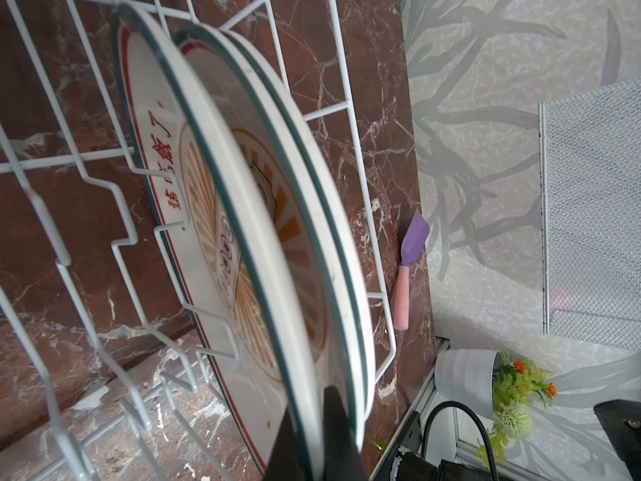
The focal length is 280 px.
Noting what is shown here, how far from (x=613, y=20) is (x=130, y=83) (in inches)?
24.60

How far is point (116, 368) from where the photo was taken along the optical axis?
19.2 cm

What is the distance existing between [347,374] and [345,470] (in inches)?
0.73

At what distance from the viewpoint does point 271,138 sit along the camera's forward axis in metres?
0.07

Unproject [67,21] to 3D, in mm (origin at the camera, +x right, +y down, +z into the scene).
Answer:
(-156, -126, 172)

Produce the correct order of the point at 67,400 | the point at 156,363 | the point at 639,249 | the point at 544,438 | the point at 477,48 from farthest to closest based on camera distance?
the point at 544,438 > the point at 477,48 > the point at 639,249 > the point at 156,363 > the point at 67,400

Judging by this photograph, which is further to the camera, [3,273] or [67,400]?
[67,400]

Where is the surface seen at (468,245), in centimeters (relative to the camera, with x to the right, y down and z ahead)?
(32.1, 1.0, 62.0)

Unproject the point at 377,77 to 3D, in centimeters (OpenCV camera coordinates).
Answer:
(9.0, -24.1, 45.0)

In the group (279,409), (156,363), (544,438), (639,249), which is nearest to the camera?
(279,409)

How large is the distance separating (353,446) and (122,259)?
195 mm

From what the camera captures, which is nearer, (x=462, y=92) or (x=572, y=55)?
(x=572, y=55)

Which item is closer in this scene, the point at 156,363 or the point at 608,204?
the point at 156,363

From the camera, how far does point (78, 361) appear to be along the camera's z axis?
177mm

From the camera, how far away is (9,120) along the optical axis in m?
0.15

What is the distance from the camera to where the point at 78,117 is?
176 mm

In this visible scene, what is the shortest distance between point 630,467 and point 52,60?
0.45 metres

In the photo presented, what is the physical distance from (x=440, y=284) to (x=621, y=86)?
0.43 m

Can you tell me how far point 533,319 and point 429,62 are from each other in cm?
53.2

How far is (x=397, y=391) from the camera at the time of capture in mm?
506

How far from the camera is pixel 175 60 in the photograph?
6.1cm

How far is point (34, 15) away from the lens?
0.16 meters

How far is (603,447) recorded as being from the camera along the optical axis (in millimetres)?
563
